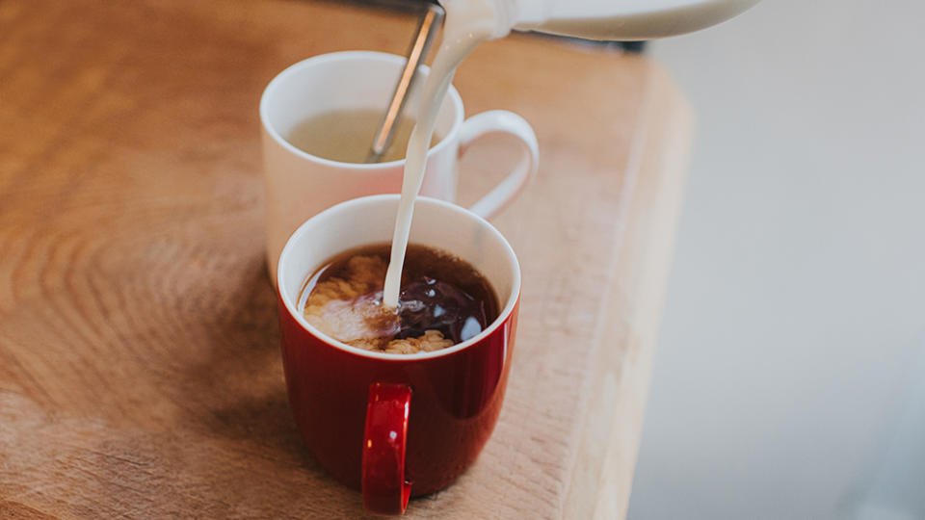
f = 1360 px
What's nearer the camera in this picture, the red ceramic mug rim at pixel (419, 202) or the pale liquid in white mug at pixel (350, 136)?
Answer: red ceramic mug rim
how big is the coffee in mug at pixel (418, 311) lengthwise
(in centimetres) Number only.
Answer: 7.4
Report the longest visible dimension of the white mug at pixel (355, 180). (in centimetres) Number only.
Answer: 11.2
